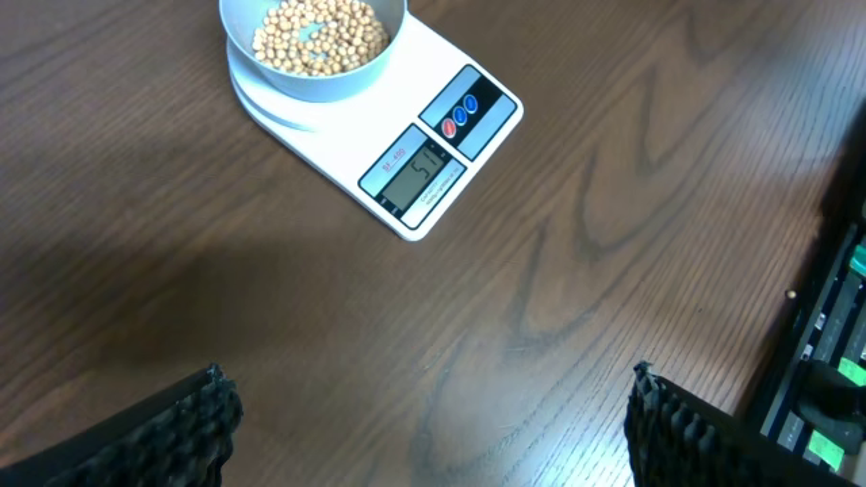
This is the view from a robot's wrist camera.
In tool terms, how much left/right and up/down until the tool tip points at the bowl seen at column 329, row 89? The move is 2.8 inches left and 1.4 inches up.
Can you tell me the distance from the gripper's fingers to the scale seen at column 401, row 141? Roughly 10.5 inches.
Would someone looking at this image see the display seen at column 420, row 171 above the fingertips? Yes.
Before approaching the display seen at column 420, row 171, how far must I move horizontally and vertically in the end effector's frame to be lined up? To center the display seen at column 420, row 171 on the tool axis, the gripper moves 0.5 inches left and 1.0 inches down.
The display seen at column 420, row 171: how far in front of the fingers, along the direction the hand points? I'd say 10.0 inches.
